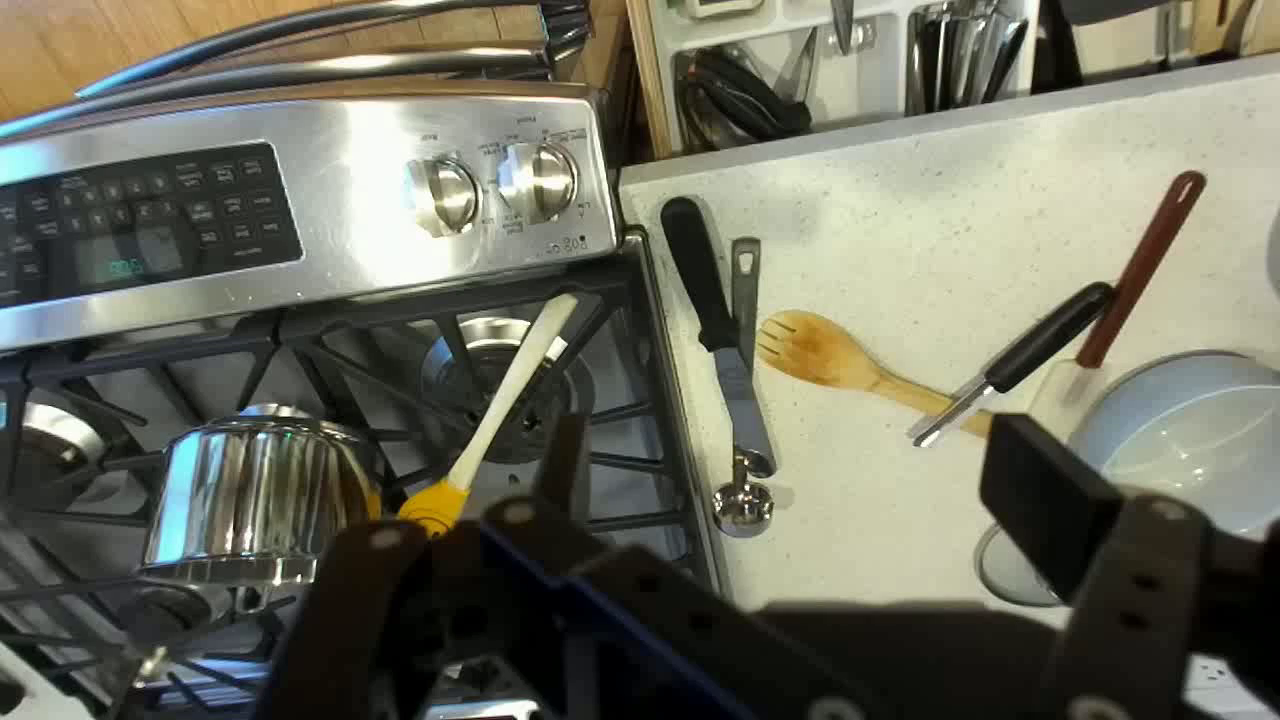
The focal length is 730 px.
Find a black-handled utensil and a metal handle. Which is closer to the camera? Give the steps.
Black-handled utensil: at (1064, 323), depth ≈ 56.8 cm
Metal handle: at (464, 58), depth ≈ 49.5 cm
Depths: 49.5 < 56.8
Closer: metal handle
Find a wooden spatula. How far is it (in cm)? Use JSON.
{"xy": [806, 346], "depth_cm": 59.7}
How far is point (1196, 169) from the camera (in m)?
0.504
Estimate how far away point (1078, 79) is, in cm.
57.5
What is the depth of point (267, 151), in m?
0.499
